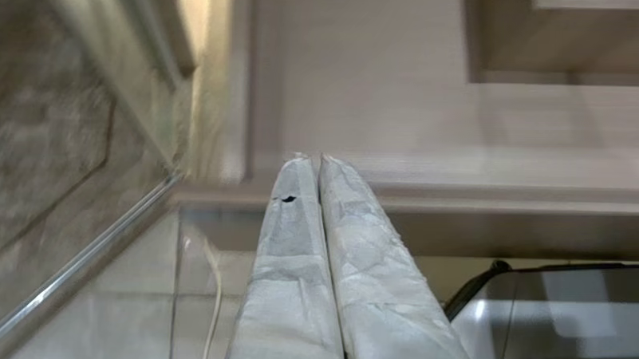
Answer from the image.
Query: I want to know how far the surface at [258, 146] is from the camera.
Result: About 55.6 cm.
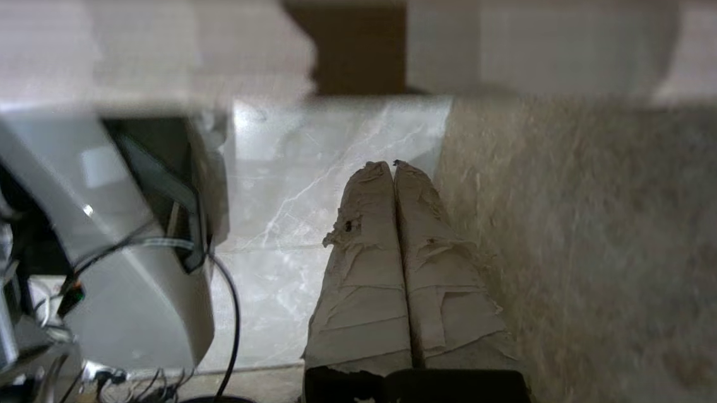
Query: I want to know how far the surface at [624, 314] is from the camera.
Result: About 33.1 cm.
